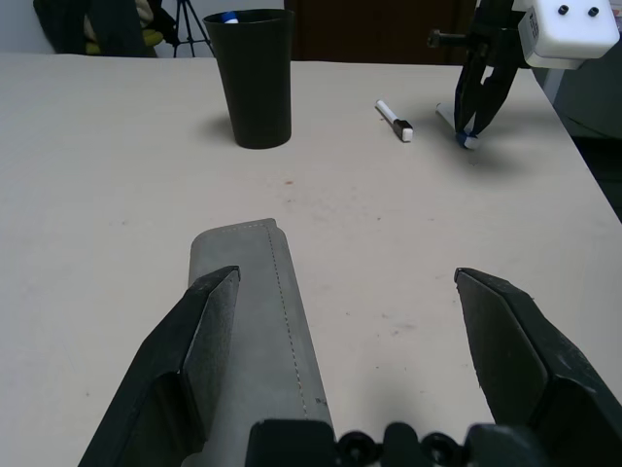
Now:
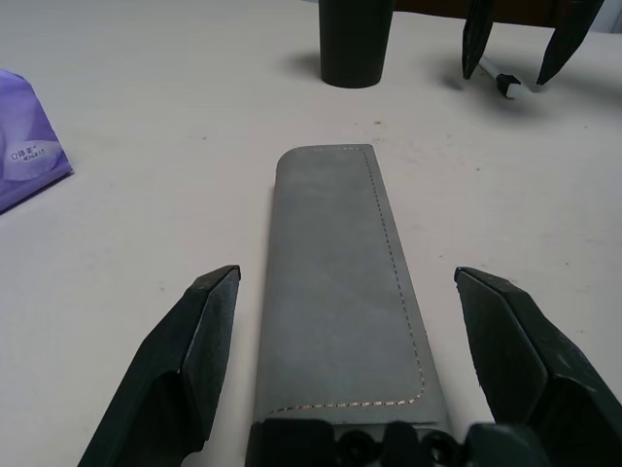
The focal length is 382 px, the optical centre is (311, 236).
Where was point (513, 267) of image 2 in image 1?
[409, 313]
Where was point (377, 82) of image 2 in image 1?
[287, 139]
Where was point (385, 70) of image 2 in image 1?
[293, 126]
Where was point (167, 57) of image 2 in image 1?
[84, 136]
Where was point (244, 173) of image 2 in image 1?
[163, 255]
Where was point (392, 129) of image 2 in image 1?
[302, 188]
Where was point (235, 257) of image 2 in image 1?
hidden
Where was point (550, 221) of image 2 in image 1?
[441, 262]
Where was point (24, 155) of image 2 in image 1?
out of view
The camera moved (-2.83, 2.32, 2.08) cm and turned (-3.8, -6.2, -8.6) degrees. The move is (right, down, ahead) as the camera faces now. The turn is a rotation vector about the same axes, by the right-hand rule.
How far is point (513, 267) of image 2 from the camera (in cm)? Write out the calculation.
In image 1: (409, 313)
Lens distortion: small
Corrected for the turn = (409, 313) rotated by (3.8, 6.2, 8.6) degrees = (442, 306)
Parallax in x = 442 - 513 = -71 px
Pixels from centre = 442 - 311 = 131 px
Depth = (focal length * move right - pixels from centre * move ahead) / parallax = (382 * (-2.83) - 131 * 2.08) / (-71) = (-1081.06 - 272.48) / (-71) = -1353.54 / (-71) = 19.1 cm
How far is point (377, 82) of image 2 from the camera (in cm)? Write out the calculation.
In image 1: (287, 139)
Lens distortion: small
Corrected for the turn = (287, 139) rotated by (3.8, 6.2, 8.6) degrees = (345, 112)
Parallax in x = 345 - 377 = -32 px
Pixels from centre = 345 - 311 = 34 px
Depth = (focal length * move right - pixels from centre * move ahead) / parallax = (382 * (-2.83) - 34 * 2.08) / (-32) = (-1081.06 - 70.72) / (-32) = -1151.78 / (-32) = 36.0 cm
